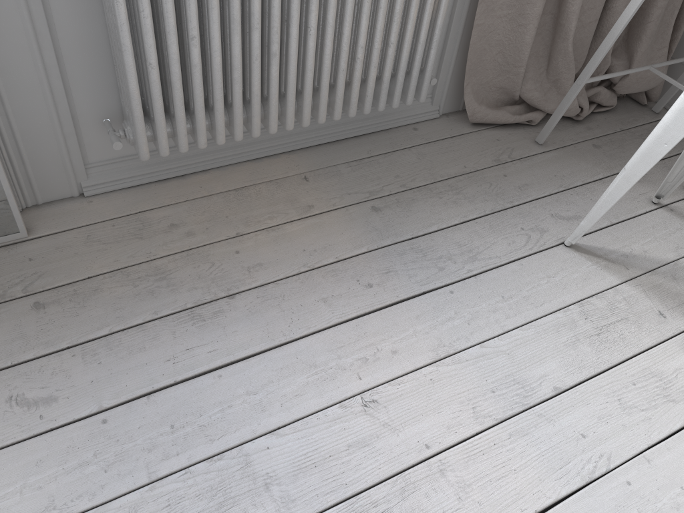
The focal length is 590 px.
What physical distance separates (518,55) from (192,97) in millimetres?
998

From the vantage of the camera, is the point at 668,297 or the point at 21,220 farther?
the point at 668,297

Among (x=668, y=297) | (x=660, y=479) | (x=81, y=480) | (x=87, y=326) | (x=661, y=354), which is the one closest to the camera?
(x=81, y=480)

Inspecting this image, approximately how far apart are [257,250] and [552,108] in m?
1.12

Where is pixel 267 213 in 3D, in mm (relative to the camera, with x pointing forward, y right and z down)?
(1543, -194, -107)

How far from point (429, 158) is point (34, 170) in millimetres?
1070

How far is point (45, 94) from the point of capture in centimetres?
130

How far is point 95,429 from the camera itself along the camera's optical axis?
1087mm

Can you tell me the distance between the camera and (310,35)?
1.40m

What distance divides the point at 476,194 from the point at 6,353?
1228mm

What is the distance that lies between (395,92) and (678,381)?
3.31 ft

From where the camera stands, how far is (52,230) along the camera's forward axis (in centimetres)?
142

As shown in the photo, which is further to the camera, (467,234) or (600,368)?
(467,234)

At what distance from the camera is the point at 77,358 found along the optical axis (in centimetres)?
119

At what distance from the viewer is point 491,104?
1.94 meters

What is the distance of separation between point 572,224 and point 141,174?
118 cm

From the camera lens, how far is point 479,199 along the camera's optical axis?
5.50 ft

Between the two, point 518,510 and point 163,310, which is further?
point 163,310

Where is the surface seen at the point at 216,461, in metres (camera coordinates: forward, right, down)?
(1.07, -0.23, 0.37)

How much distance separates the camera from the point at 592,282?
1.49m

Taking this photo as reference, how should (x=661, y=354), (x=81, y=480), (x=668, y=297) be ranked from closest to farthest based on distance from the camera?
(x=81, y=480) < (x=661, y=354) < (x=668, y=297)

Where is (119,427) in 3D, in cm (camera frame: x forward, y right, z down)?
(109, -41, 32)

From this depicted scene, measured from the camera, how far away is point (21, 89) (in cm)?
128
